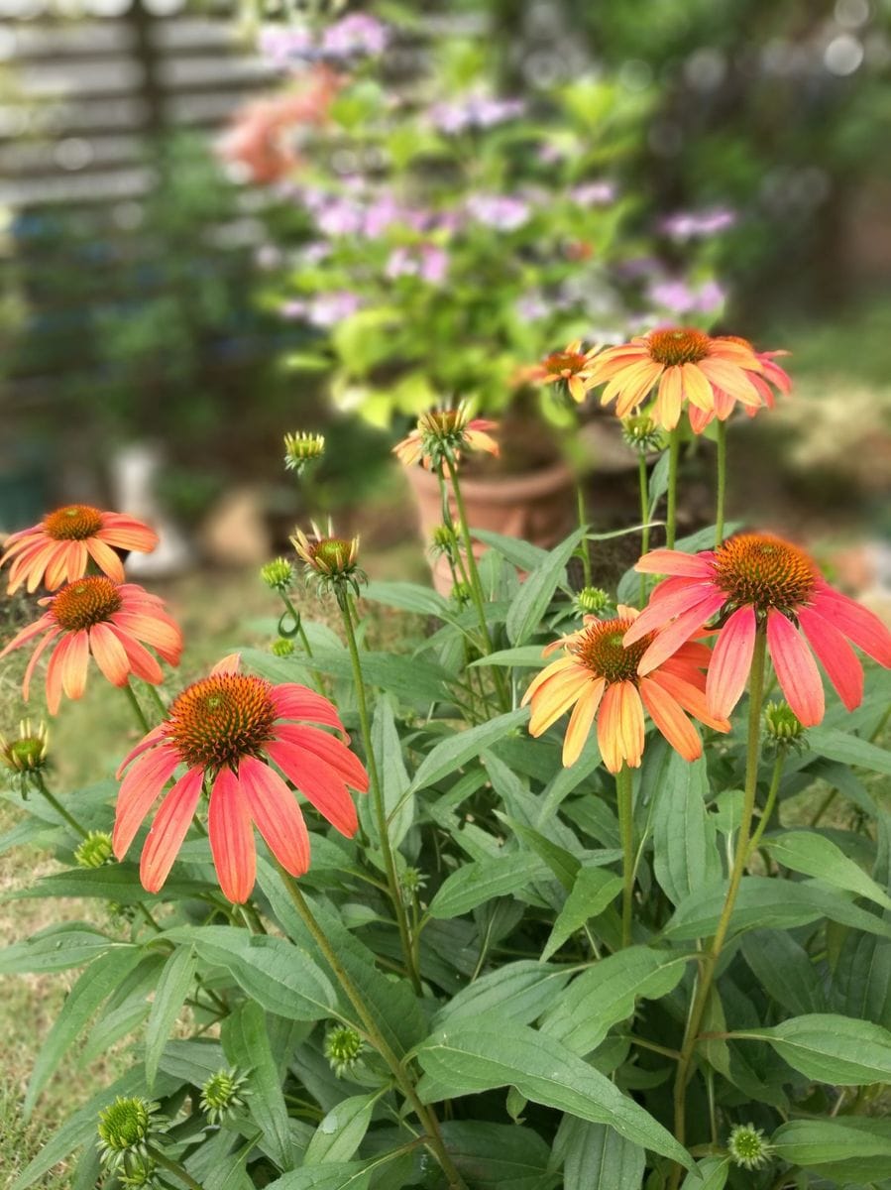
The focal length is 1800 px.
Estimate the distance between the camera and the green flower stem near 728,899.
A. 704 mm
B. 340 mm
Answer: A
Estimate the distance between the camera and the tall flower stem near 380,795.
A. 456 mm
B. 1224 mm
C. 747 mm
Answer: C
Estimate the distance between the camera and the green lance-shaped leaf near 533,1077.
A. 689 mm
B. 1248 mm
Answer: A
